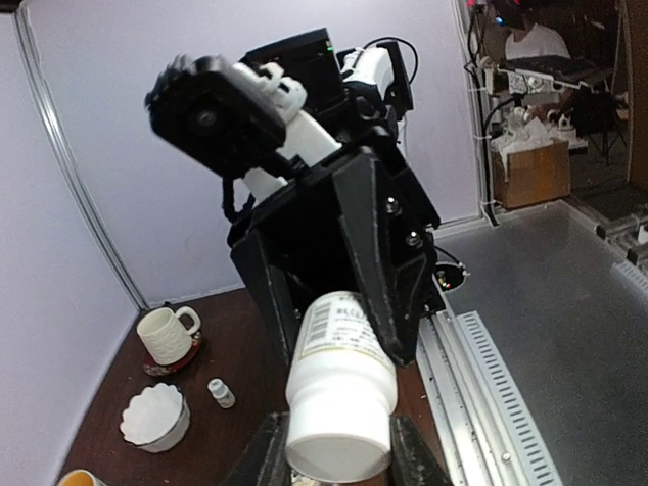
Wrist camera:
Compare the depth of the point at (116, 300) and the mug at (167, 334); which is closer to the camera? Format: JSON

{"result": "mug at (167, 334)"}

How far is the white bowl at (154, 417) from me, looking through this camera, in mm? Format: JSON

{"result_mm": 516}

What is the Euclidean distance between the white bowl at (154, 417) and the point at (194, 78), in mm? Format: JSON

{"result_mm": 613}

